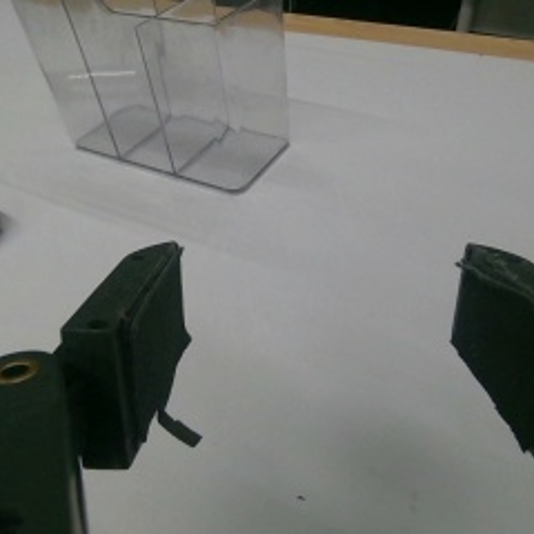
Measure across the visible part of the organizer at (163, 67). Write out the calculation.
Physical span ≈ 13.2 cm
Edges: (54, 95), (285, 95)
Span in pixels = 285 − 54 = 231 px
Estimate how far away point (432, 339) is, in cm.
18.8
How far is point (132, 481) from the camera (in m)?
0.156
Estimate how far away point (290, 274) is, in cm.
21.5
